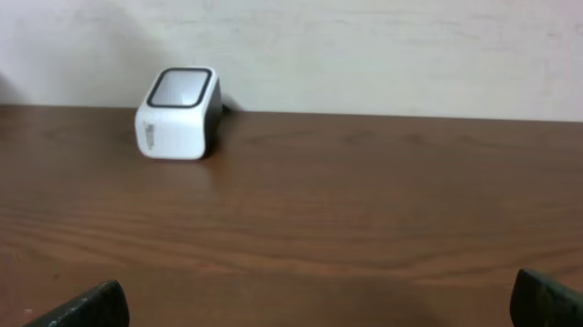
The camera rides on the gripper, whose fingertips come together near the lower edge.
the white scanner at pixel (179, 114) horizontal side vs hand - left
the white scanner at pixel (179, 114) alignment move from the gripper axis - left: 161 millimetres and down: 58 millimetres
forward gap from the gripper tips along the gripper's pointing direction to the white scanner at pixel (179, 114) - 374 millimetres
